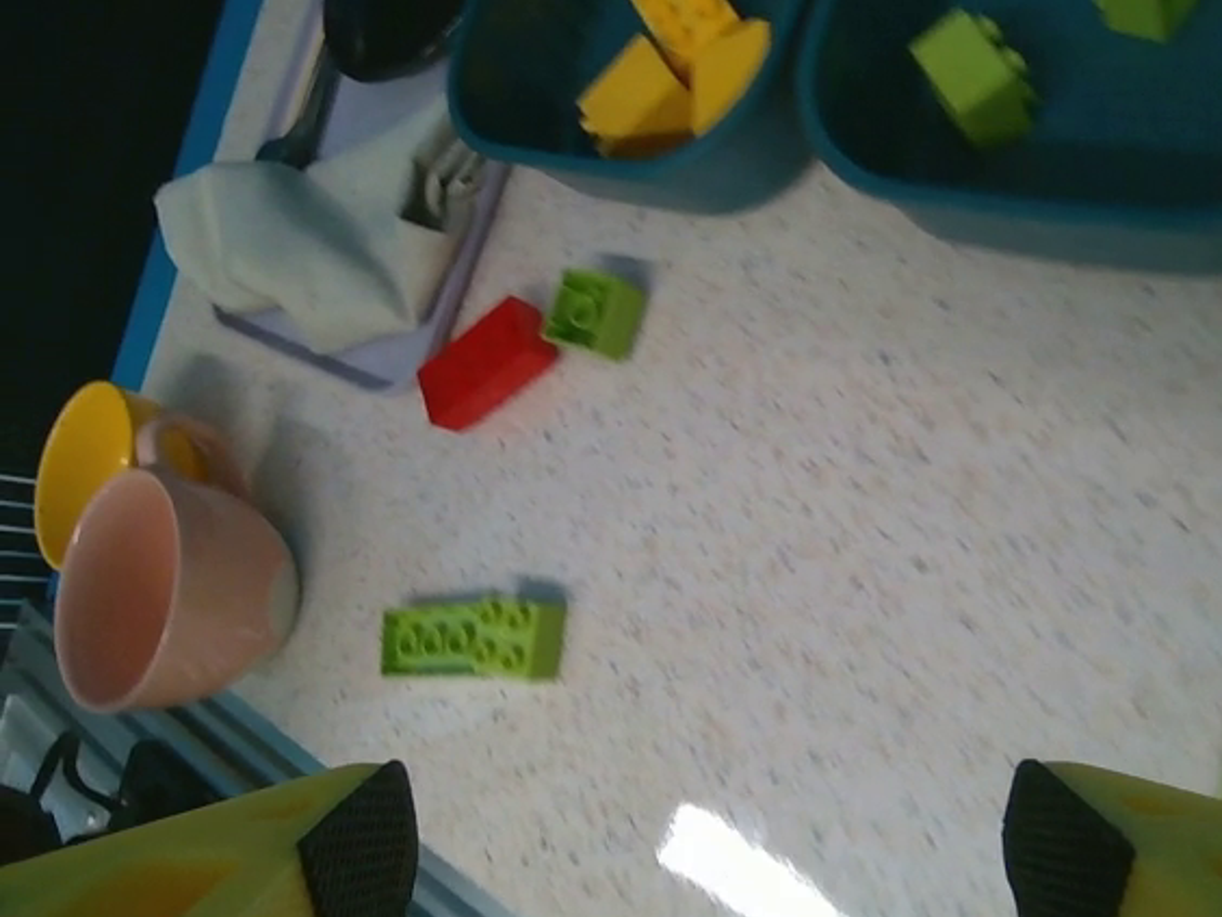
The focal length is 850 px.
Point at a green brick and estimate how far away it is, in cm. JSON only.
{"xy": [499, 634], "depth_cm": 35.0}
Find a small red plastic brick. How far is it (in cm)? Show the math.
Pixel: (503, 352)
Edges: (428, 409), (541, 322)
Size in pixels = sqrt((541 - 428)**2 + (409 - 322)**2) = 143 px
Physical size ~ 6.7 cm
Depth = focal length * physical size / size in pixels = 850 * 6.7 / 143 = 39.8 cm
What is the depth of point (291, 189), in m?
0.468
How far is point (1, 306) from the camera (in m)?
0.574
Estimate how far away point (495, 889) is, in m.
0.354
